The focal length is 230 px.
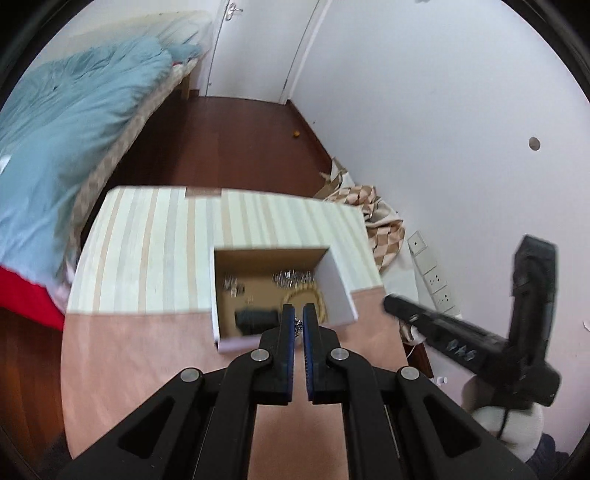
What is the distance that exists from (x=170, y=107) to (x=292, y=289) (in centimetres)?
206.6

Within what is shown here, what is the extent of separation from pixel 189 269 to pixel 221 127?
1.520 meters

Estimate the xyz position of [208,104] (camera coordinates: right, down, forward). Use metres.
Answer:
(-0.810, -1.350, 1.665)

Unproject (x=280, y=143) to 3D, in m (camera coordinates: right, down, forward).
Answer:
(-0.118, -0.795, 1.540)

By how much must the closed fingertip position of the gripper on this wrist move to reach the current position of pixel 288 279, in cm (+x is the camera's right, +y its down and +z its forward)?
(-1.3, 1.2, 23.5)

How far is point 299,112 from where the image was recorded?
188.4cm

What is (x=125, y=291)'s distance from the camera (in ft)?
0.864

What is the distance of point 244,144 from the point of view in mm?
1389

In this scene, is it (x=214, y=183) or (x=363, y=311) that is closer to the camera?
(x=363, y=311)

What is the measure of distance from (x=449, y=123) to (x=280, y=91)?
195.6cm

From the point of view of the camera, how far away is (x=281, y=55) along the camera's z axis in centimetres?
160.2

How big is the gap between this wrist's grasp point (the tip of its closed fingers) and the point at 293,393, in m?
0.210

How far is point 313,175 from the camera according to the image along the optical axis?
1.412 m

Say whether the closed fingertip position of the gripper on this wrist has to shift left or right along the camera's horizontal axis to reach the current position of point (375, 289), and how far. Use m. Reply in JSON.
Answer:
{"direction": "right", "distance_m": 0.155}

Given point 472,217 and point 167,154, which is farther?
point 167,154

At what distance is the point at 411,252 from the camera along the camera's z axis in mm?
886

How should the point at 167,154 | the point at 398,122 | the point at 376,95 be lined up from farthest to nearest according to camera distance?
the point at 167,154 > the point at 376,95 > the point at 398,122

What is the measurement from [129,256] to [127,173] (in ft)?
3.308

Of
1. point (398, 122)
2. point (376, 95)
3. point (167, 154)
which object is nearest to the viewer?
point (398, 122)

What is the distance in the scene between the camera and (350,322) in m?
0.287

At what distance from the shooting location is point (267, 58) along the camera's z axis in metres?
1.600

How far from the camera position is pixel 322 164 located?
152.5 cm

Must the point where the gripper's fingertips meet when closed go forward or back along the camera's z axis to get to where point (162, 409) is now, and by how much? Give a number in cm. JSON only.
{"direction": "back", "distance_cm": 8.5}

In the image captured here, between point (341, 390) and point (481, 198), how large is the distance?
0.828 m

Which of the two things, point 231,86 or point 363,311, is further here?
point 231,86

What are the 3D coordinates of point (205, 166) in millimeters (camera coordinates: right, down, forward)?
(-513, -474, 1144)

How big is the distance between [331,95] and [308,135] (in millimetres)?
414
